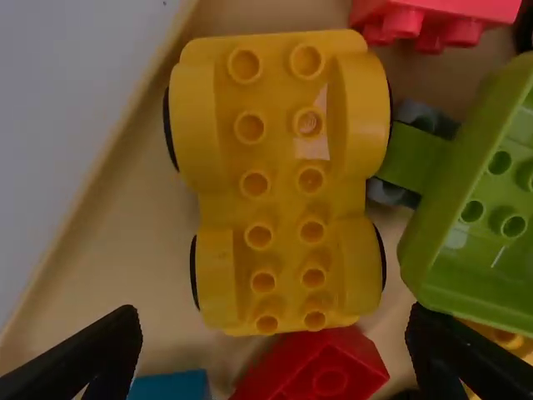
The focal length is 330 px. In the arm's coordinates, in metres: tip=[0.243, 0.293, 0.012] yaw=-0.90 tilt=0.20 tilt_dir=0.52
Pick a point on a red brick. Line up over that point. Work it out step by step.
Red brick: at (321, 371)
Going straight down, the gripper lands at: (274, 309)
Error right in the image ≈ 0.018 m
Error up in the image ≈ -0.036 m
Image right, in the arm's axes = (cos(yaw), sin(yaw)) = (cos(-0.90), sin(-0.90)) = (0.622, -0.783)
Image up, in the arm's axes = (-sin(yaw), cos(yaw)) = (0.783, 0.622)
Move = error right × image right + error up × image up = 0.018 × (0.622, -0.783) + (-0.036) × (0.783, 0.622) = (-0.017, -0.036) m
Target = tip + move = (0.243, 0.293) + (-0.017, -0.036) = (0.226, 0.257) m
Distance to move = √((-0.017)² + (-0.036)²) = 0.040 m
Lined up before moving (within 0.02 m)? 0.040 ≥ 0.02, so no
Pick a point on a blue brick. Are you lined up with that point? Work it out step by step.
Blue brick: at (171, 387)
Going straight down, the gripper lands at: (274, 309)
Error right in the image ≈ -0.043 m
Error up in the image ≈ -0.054 m
Image right, in the arm's axes = (cos(yaw), sin(yaw)) = (cos(-0.90), sin(-0.90)) = (0.622, -0.783)
Image up, in the arm's axes = (-sin(yaw), cos(yaw)) = (0.783, 0.622)
Move = error right × image right + error up × image up = -0.043 × (0.622, -0.783) + (-0.054) × (0.783, 0.622) = (-0.069, 0.000) m
Target = tip + move = (0.243, 0.293) + (-0.069, 0.000) = (0.174, 0.293) m
Distance to move = √((-0.069)² + 0.000²) = 0.069 m
Lined up (within 0.02 m)? 0.069 ≥ 0.02, so no
